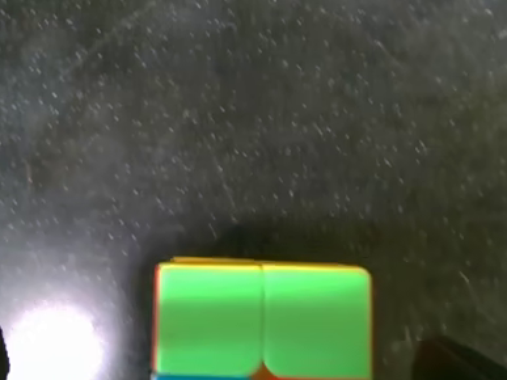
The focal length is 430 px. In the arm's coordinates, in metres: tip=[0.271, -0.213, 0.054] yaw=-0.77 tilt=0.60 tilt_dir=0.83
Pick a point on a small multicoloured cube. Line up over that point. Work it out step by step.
Small multicoloured cube: pixel (261, 345)
Where the gripper would land: (211, 335)
Offset right in the image: about 0.011 m
Offset up in the image: about -0.002 m
Image right, in the arm's axes = (cos(yaw), sin(yaw)) = (cos(-0.77), sin(-0.77)) = (0.718, -0.696)
Image up, in the arm's axes = (-sin(yaw), cos(yaw)) = (0.696, 0.718)
Move = offset right * image right + offset up * image up = 0.011 * (0.718, -0.696) + (-0.002) * (0.696, 0.718) = (0.007, -0.009) m
Goal = tip + move = (0.271, -0.213) + (0.007, -0.009) = (0.278, -0.222) m
Distance to move = sqrt(0.007^2 + (-0.009)^2) = 0.011 m
Lined up already (within 0.02 m)? 0.011 < 0.02, so yes
